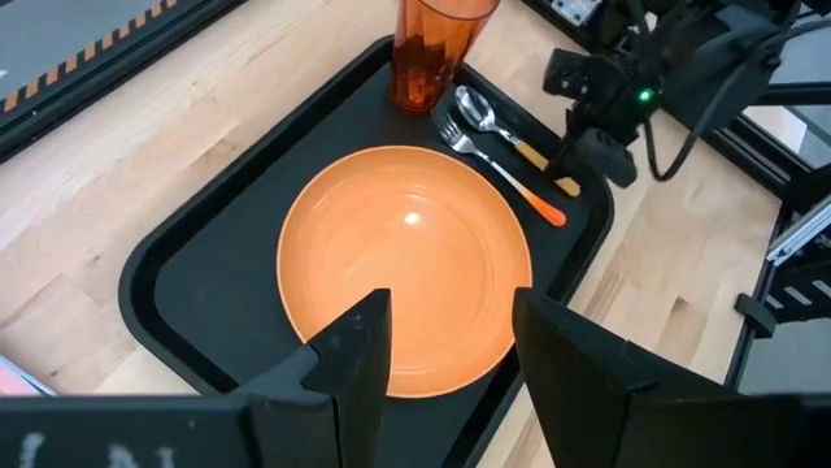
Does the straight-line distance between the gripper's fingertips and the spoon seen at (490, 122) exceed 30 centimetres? yes
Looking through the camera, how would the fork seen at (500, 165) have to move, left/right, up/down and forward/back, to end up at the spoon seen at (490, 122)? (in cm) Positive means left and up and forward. [+1.1, +5.4, +0.8]
